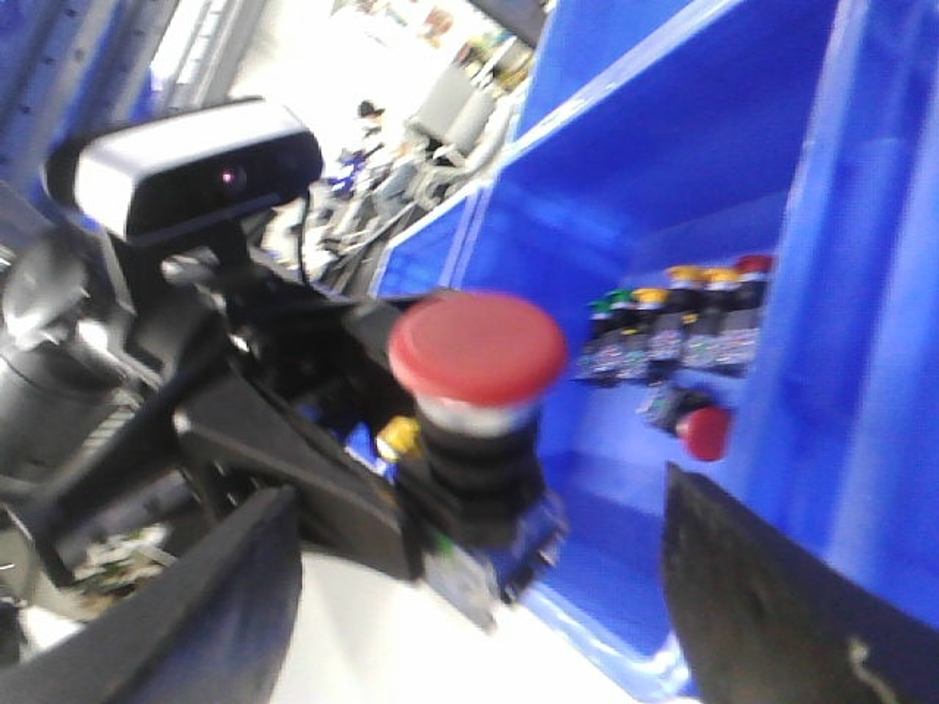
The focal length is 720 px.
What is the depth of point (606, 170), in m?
0.567
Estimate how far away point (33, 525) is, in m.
0.182
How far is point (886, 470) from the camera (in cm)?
18.6
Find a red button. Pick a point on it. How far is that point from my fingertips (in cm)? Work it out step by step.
Where the fingertips would meet: at (479, 532), depth ≈ 11.7 cm
Red button: at (474, 348), depth ≈ 14.6 cm
Ahead = object depth - fingertip depth = 14.6 - 11.7 = 2.9 cm
Right of the fingertips ≈ -0.1 cm
Down from the fingertips ≈ -3.0 cm
Total distance = √(ahead² + right² + down²) = √(2.9² + (-0.1)² + (-3.0)²) = 4.2 cm
